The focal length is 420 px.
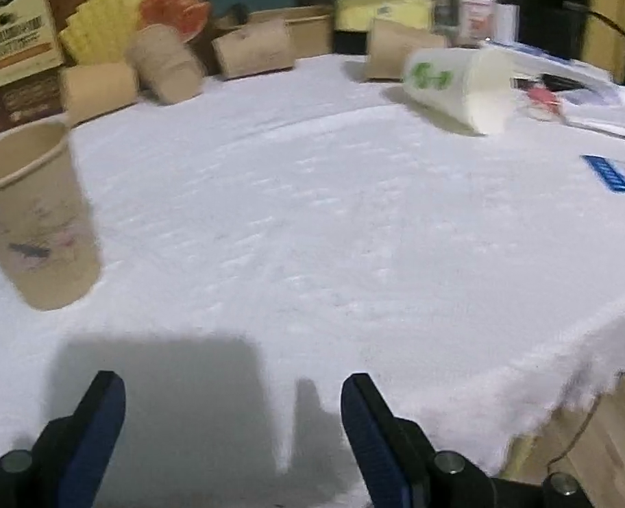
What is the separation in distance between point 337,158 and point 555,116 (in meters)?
0.25

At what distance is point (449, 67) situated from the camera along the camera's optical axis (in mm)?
309

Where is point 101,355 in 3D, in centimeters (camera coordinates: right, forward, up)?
(-9.6, 17.3, -4.7)

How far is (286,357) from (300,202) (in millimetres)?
115

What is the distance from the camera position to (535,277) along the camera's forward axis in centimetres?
20.5

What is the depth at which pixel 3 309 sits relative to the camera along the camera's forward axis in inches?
7.63

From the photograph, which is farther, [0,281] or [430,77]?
[430,77]

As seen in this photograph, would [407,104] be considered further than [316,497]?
Yes

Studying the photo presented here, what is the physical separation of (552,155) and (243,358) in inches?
11.54

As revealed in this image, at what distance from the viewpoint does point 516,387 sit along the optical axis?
171 mm

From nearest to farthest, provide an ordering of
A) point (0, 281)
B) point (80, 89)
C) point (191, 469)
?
1. point (191, 469)
2. point (0, 281)
3. point (80, 89)

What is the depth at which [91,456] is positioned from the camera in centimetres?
8.0

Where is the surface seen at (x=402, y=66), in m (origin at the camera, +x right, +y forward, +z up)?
(0.101, 0.404, 0.193)

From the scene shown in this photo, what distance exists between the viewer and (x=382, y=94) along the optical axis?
40.1 centimetres

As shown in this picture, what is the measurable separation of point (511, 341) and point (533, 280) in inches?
1.80

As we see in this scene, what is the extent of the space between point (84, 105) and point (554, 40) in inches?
23.53

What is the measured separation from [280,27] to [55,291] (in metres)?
0.39

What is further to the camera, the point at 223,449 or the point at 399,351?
the point at 399,351

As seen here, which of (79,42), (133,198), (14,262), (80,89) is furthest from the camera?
(79,42)

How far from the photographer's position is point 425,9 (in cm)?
46.3

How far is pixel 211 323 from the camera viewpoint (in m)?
0.19

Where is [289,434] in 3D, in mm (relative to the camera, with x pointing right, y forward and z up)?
(-7, 148, -68)

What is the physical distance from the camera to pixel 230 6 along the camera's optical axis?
1.765 feet
